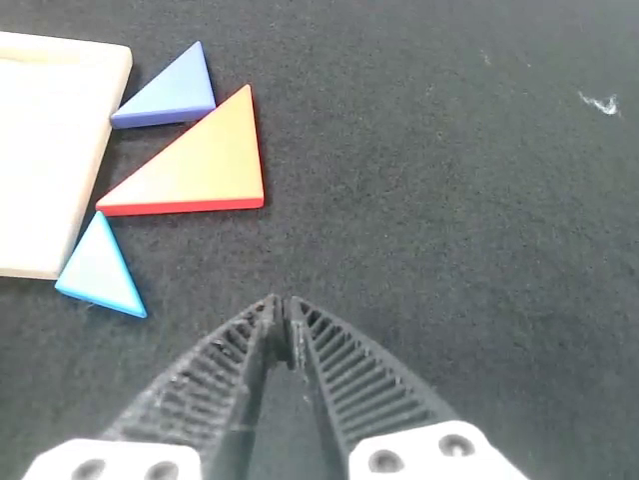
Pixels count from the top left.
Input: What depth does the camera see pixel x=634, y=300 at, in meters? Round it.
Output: About 0.20 m
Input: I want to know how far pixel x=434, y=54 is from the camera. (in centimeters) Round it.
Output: About 25 cm
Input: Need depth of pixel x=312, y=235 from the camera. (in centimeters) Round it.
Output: About 20 cm
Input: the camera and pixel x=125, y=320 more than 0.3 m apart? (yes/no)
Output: No
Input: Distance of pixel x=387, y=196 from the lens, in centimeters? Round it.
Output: About 21 cm
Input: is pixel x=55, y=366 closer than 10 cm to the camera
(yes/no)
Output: No
